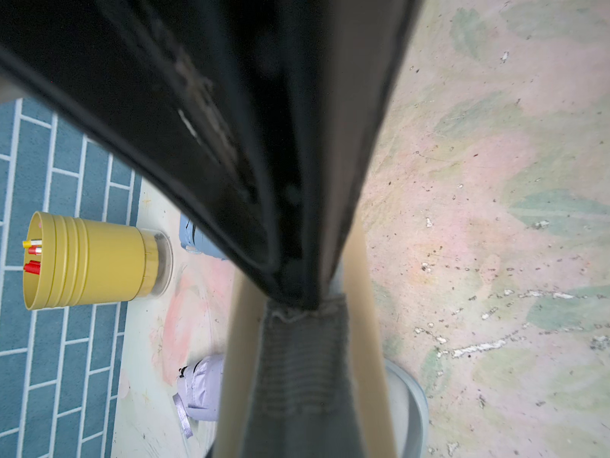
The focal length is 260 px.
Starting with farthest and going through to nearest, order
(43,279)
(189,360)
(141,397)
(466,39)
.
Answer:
(141,397) → (189,360) → (43,279) → (466,39)

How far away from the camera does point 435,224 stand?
0.648ft

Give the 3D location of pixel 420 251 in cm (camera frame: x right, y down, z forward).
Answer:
(8.9, 1.7, 20.0)

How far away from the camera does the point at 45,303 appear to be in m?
0.289

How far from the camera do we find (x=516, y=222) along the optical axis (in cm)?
17.2

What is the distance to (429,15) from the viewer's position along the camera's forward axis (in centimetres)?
21.8

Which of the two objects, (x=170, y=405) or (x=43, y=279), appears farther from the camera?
(x=170, y=405)

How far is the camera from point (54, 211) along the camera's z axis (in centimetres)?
41.5

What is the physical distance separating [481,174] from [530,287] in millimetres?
75

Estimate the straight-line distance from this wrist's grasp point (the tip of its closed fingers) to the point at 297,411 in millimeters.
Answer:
45

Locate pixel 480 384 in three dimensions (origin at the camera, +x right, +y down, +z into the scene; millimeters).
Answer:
(117, 97, 170)

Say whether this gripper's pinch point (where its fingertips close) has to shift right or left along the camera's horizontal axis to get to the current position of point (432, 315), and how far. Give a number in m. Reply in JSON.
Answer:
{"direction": "right", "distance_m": 0.098}

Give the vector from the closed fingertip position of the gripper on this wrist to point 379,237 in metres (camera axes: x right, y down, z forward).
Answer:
(0.066, -0.049, 0.127)

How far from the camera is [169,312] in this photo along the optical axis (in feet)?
1.289

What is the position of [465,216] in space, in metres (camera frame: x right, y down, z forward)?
(0.114, -0.007, 0.188)

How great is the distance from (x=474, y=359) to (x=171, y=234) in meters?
0.418

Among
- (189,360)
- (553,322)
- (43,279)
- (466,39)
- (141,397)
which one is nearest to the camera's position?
(553,322)

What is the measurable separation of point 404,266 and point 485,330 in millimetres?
64

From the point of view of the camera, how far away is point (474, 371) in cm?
17.2

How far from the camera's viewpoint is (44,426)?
0.394m

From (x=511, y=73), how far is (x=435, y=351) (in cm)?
18.6

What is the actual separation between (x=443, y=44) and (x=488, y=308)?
18.6 centimetres

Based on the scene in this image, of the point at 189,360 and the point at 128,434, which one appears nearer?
the point at 189,360

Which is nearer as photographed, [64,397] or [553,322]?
[553,322]

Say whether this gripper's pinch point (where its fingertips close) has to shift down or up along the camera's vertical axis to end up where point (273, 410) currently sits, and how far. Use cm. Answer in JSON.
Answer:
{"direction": "up", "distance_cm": 2.0}

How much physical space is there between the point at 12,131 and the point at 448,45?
57.0cm

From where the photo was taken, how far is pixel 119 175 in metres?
0.488
